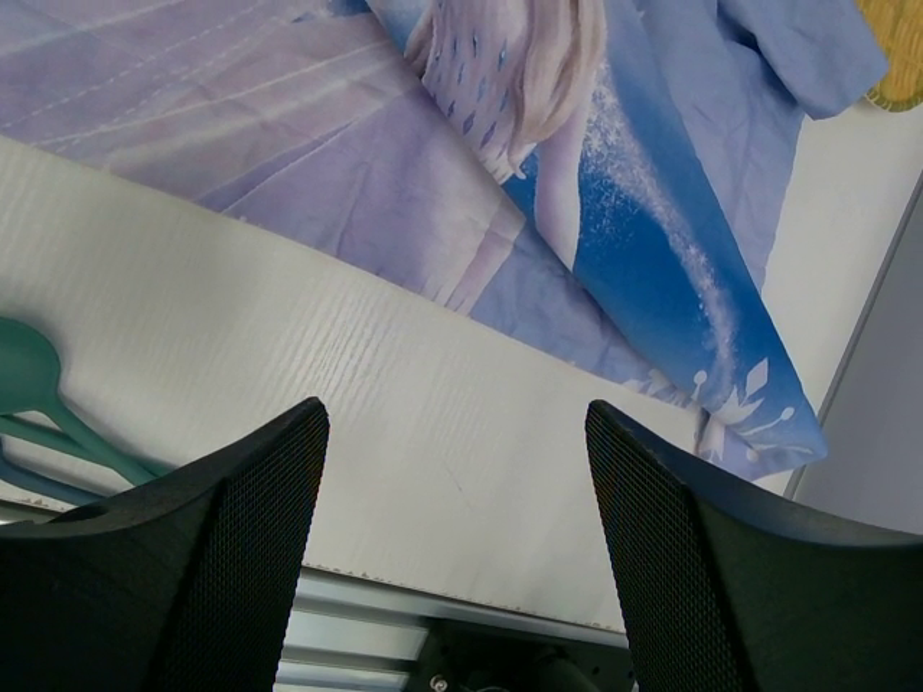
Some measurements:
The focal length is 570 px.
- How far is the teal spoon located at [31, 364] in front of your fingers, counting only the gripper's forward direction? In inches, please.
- 2.2 in.
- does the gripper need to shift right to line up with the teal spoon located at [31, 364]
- No.
